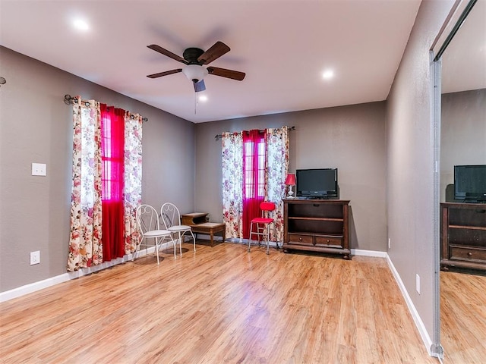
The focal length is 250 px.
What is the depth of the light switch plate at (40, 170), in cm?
281.2
